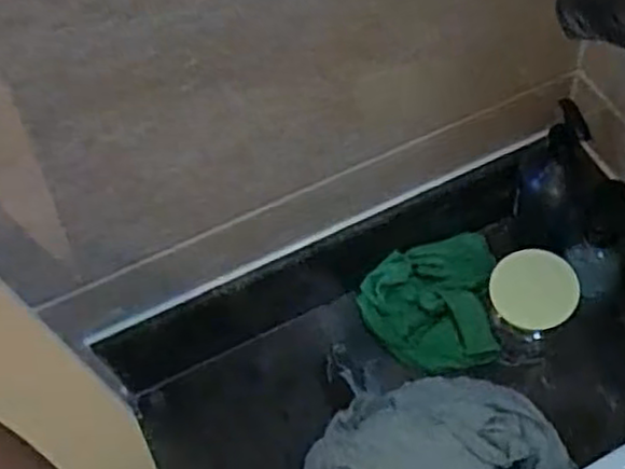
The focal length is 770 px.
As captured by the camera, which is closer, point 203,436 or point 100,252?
point 100,252

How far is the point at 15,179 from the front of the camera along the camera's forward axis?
542 millimetres

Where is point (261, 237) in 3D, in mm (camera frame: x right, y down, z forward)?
(-45, 4, 721)

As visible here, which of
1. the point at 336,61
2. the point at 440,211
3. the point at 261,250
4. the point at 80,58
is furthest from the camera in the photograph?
the point at 440,211

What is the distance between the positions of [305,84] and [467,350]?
0.323m

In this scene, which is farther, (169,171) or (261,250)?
(261,250)

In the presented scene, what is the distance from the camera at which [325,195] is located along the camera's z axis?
718 millimetres

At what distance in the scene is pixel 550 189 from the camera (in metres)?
0.750

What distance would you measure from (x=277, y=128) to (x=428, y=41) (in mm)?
138

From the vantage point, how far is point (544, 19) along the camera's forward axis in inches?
26.58

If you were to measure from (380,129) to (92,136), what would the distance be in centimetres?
24.8

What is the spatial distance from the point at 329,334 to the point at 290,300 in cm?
5.7

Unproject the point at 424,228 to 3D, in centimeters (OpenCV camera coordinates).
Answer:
(11.9, -0.7, 81.3)

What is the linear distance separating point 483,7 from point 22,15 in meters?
0.339

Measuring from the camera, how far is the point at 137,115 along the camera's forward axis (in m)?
0.551

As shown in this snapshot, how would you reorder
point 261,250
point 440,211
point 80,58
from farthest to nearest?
point 440,211
point 261,250
point 80,58

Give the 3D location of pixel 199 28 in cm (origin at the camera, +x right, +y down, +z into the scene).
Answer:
(-7.0, -13.2, 53.2)

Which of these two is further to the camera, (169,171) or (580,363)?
(580,363)

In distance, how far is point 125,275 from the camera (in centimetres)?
67.6

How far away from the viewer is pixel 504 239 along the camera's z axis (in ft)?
2.737

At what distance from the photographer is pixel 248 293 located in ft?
2.510

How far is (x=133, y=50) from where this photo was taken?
1.706ft

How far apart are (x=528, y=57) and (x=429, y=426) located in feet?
1.155
